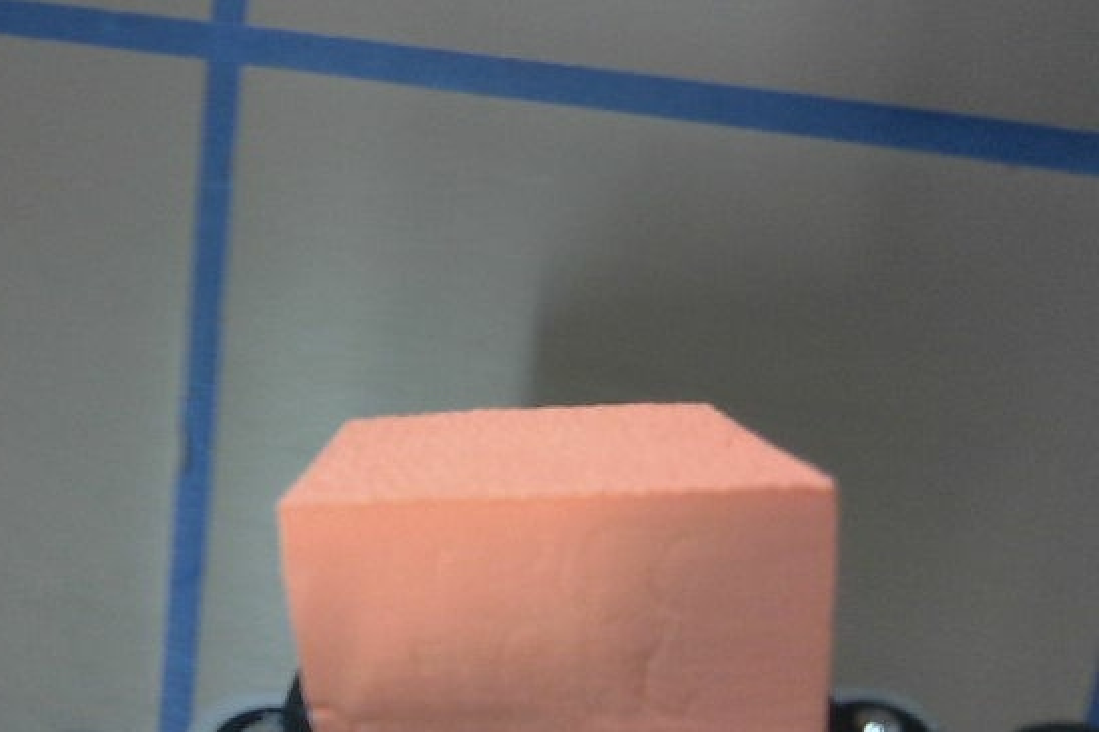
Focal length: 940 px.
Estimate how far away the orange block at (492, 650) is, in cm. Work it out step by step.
Physical span ≈ 6.6 cm
Endpoints: (299, 650), (829, 650)
Apparent span = 829 - 299 = 530 px
Distance = focal length · physical span / apparent span = 940 · 6.6 / 530 = 11.7 cm
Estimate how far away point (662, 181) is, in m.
0.235
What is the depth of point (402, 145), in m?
0.244
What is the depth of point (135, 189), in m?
0.258
